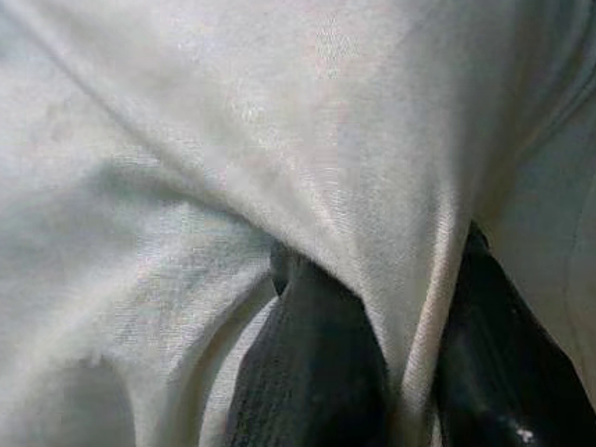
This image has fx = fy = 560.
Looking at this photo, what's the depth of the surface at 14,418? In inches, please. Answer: Maybe 4.9 inches.
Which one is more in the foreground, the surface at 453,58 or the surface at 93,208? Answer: Looks like the surface at 453,58.
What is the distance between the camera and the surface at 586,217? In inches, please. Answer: It's 5.1 inches away.
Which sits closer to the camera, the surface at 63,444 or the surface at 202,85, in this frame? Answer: The surface at 202,85 is closest.
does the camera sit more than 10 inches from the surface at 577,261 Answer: Nope.
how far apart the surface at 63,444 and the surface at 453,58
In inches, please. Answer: Roughly 4.3 inches.
